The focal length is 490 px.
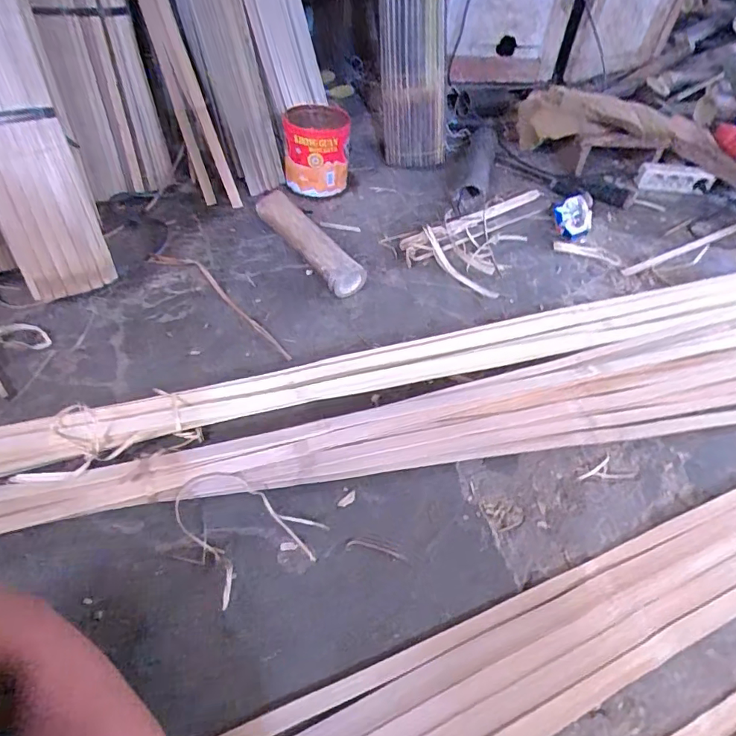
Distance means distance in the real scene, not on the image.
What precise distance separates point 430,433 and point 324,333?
0.874ft

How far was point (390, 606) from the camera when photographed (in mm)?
567

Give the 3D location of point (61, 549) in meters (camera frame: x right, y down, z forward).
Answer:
(-0.356, 0.211, 0.573)

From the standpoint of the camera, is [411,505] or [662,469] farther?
[662,469]

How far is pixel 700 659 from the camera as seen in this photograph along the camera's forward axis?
553 millimetres

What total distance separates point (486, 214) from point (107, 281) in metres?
0.813

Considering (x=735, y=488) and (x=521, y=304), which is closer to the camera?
(x=735, y=488)

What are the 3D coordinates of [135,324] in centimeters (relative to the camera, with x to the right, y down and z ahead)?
(-40.7, -7.6, 86.3)

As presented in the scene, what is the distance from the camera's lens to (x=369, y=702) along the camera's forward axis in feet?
1.644

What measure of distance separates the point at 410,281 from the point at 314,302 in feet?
0.657

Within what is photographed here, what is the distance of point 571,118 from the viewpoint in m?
1.272

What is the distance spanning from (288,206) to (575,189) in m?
0.691

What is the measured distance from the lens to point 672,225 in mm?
1196

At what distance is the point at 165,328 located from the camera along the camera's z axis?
0.853 meters

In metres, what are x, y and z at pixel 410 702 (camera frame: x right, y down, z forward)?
(0.043, 0.342, 0.505)

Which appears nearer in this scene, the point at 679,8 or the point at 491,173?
the point at 491,173

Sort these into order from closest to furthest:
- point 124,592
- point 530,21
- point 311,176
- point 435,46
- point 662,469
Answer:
point 124,592, point 662,469, point 311,176, point 435,46, point 530,21

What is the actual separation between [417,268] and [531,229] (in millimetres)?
342

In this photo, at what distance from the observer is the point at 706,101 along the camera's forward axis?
53.45 inches

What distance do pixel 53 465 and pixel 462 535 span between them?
1.745 feet

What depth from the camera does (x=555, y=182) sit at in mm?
1254

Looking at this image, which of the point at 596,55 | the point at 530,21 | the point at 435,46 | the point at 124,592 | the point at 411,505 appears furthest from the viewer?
the point at 596,55

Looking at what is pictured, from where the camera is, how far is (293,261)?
0.974 m
